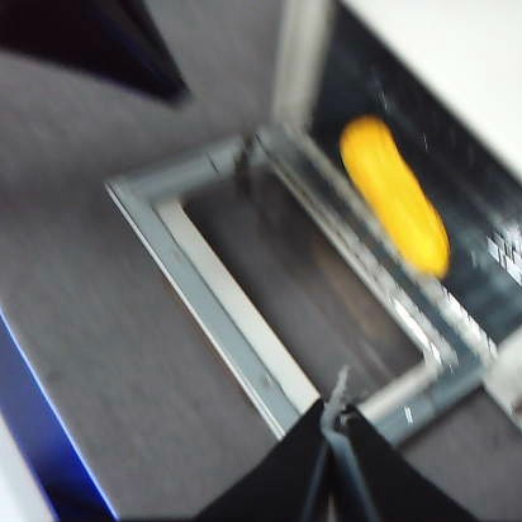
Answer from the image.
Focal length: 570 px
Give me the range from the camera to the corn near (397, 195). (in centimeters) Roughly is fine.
Around 41 centimeters
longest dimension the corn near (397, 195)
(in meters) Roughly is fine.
Around 0.14 meters
